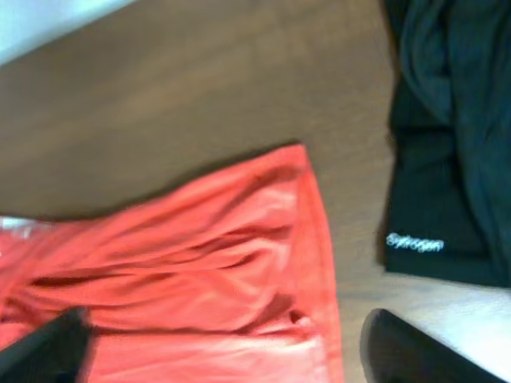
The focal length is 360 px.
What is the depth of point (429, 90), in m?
0.341
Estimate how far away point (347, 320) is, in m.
0.380
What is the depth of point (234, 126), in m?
0.411
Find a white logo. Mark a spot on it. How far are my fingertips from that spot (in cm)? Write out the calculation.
Where the fingertips would meet: at (227, 326), depth ~ 9.5 cm
White logo: at (397, 241), depth ~ 35.8 cm
Forward = object depth - fingertip depth = 35.8 - 9.5 = 26.3 cm
Right of the fingertips ~ 17.2 cm
Down from the fingertips ~ 1.1 cm
Total distance = sqrt(forward**2 + right**2 + down**2) = sqrt(26.3**2 + 17.2**2 + 1.1**2) = 31.4 cm
